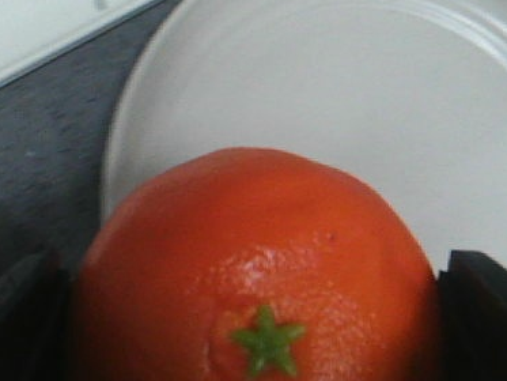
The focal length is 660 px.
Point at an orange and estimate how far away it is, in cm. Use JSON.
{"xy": [254, 343], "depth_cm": 9.0}
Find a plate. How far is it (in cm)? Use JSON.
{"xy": [396, 55], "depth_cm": 26.2}
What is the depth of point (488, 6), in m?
0.262
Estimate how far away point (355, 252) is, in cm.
10.0
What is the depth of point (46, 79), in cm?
23.5
